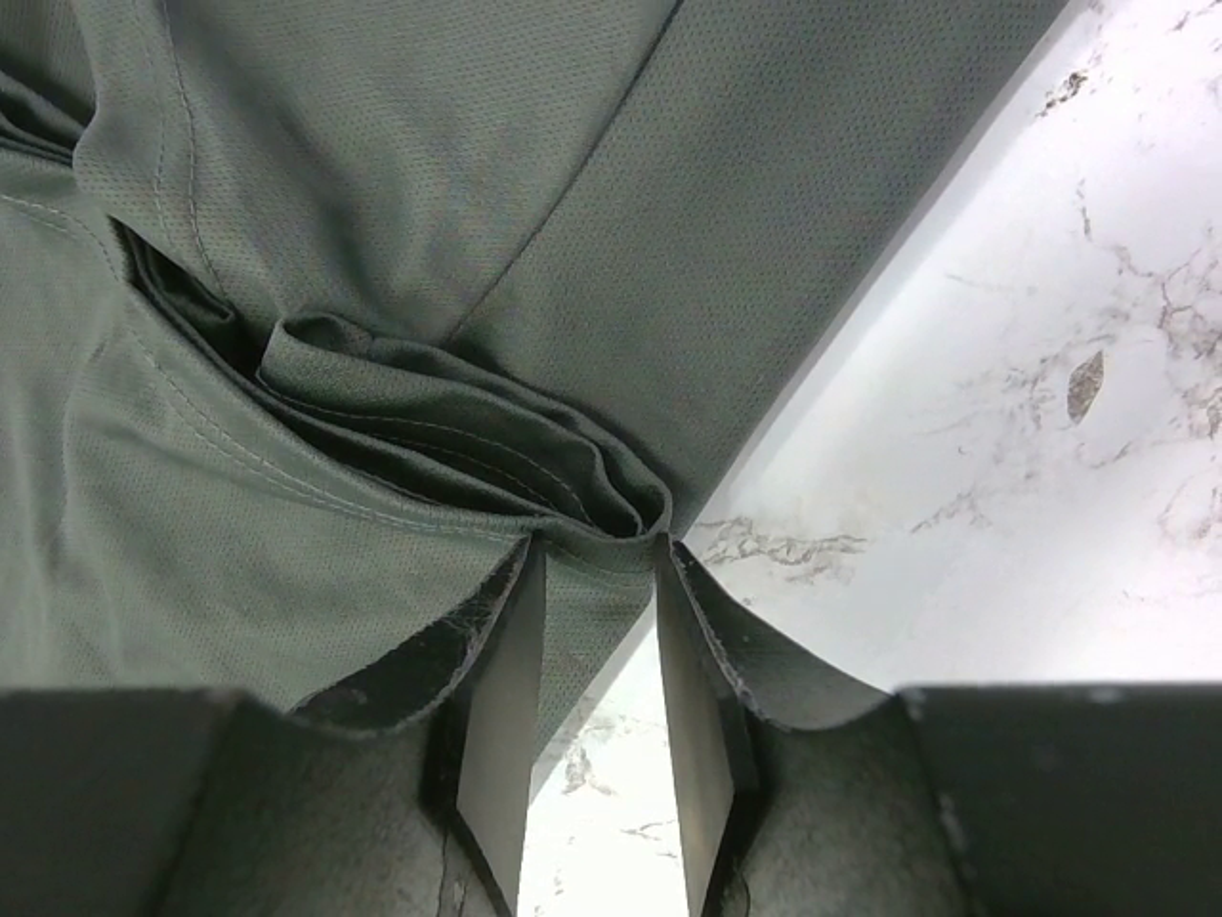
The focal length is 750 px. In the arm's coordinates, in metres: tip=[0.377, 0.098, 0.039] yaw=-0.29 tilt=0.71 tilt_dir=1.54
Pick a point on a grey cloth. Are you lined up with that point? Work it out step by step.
Grey cloth: pixel (384, 287)
Going straight down, the gripper lands at: (608, 549)
Offset right in the image ≈ -0.048 m
Offset up in the image ≈ 0.055 m
Image right, in the arm's axes = (cos(yaw), sin(yaw)) = (cos(-0.29), sin(-0.29)) = (0.958, -0.286)
Image up, in the arm's axes = (-sin(yaw), cos(yaw)) = (0.286, 0.958)
Move = offset right · image right + offset up · image up = -0.048 · (0.958, -0.286) + 0.055 · (0.286, 0.958) = (-0.030, 0.066) m
New position = tip + move = (0.377, 0.098) + (-0.030, 0.066) = (0.347, 0.164) m
Distance to move = √((-0.030)² + 0.066²) = 0.072 m
Lined up (within 0.02 m)? 0.072 ≥ 0.02, so no
